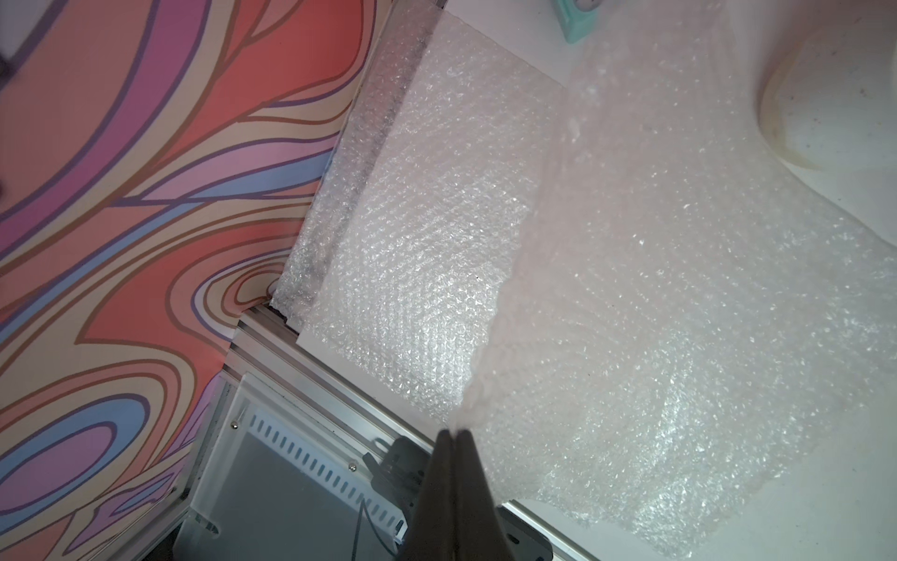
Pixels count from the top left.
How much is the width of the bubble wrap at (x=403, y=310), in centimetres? About 14.7 centimetres across.
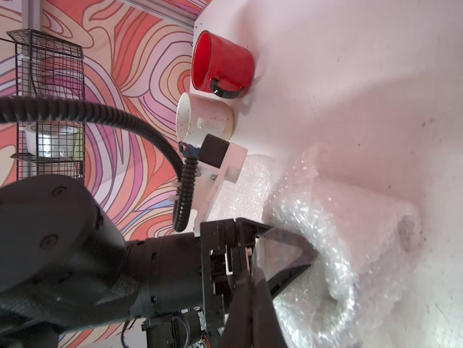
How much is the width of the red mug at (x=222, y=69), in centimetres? About 11.8 centimetres across.
